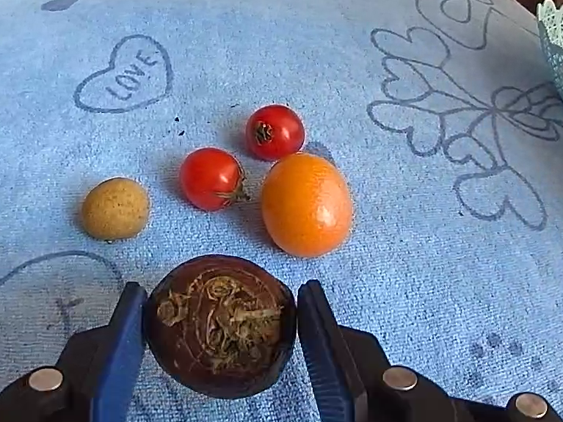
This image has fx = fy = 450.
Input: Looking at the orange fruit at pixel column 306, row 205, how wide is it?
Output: ~0.036 m
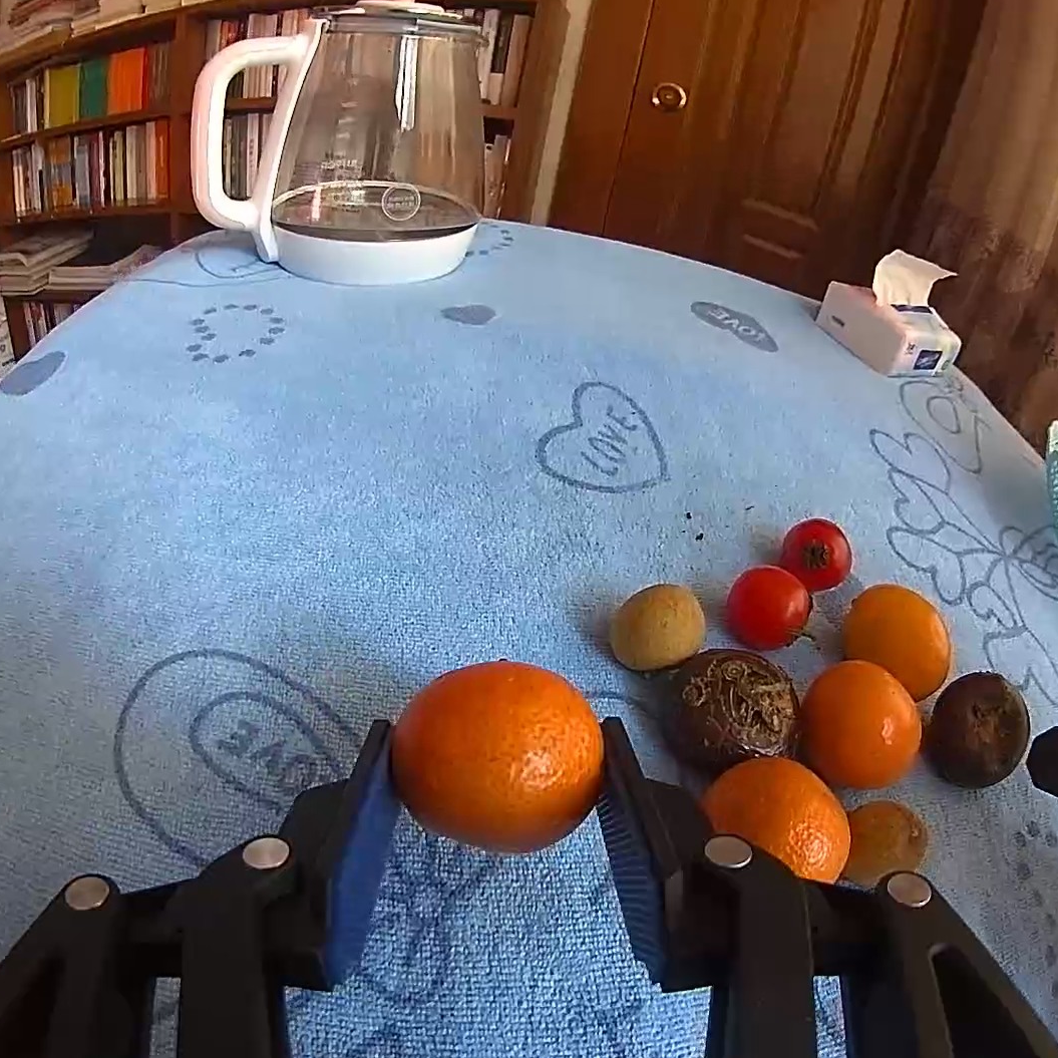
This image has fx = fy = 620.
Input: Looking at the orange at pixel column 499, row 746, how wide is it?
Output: ~0.036 m
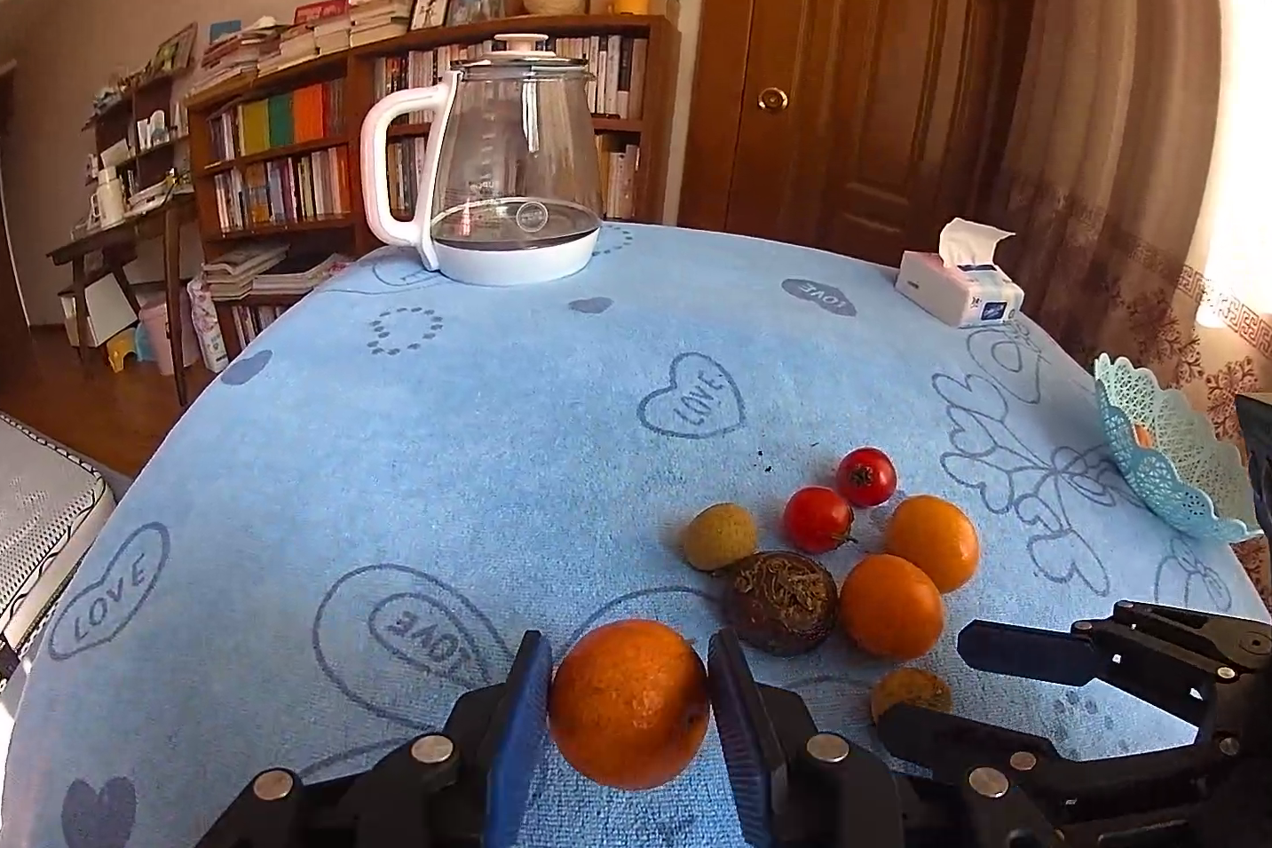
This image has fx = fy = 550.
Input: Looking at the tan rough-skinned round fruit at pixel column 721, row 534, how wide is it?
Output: ~0.029 m
